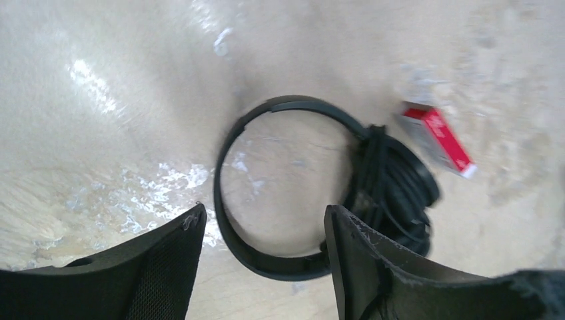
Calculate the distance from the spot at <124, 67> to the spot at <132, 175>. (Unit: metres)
0.08

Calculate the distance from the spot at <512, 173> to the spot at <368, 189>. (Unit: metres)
0.21

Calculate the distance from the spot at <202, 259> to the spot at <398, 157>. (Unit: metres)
0.18

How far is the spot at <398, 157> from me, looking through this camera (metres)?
0.20

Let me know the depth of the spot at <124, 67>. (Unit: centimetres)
19

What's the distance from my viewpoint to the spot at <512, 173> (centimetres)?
30

